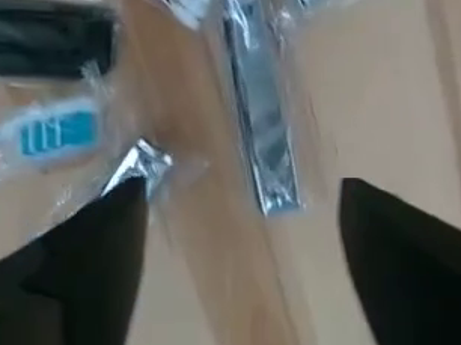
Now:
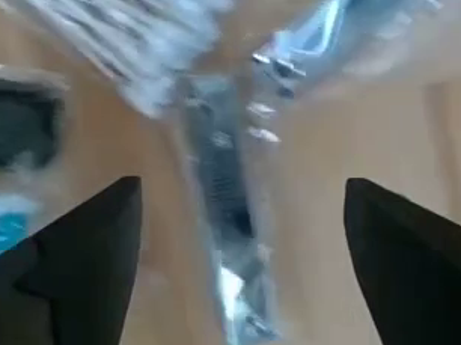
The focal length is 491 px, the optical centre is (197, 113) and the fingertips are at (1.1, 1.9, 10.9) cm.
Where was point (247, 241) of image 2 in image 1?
[273, 131]
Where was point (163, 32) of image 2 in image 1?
out of view
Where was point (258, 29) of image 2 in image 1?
out of view
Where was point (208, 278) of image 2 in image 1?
[242, 159]
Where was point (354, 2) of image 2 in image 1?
out of view
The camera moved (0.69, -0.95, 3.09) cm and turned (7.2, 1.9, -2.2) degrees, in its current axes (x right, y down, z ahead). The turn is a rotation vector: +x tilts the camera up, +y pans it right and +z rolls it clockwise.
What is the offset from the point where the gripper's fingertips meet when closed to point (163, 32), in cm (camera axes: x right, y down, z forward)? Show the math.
Match in image 1: out of view, so can't triangulate
Depth by eye ≈ 13.1 cm
Right of the camera = (x - centre x) * depth / focal length = (163 - 197) * 13.1 / 491 = -0.9 cm
Down from the camera = (y - centre y) * depth / focal length = (32 - 113) * 13.1 / 491 = -2.2 cm
From the fingertips = (right, down, depth) - fingertips = (-0.9, -2.2, 13.1) - (1.1, 1.9, 10.9) = (-2.0, -4.1, 2.2) cm
Is that point where the fingertips would close? no
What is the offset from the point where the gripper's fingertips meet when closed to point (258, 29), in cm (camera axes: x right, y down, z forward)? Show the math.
Match in image 1: out of view, so can't triangulate
Depth by eye ≈ 14.2 cm
Right of the camera = (x - centre x) * depth / focal length = (258 - 197) * 14.2 / 491 = 1.8 cm
Down from the camera = (y - centre y) * depth / focal length = (29 - 113) * 14.2 / 491 = -2.4 cm
From the fingertips = (right, down, depth) - fingertips = (1.8, -2.4, 14.2) - (1.1, 1.9, 10.9) = (0.7, -4.3, 3.3) cm
Is that point where the fingertips would close? no
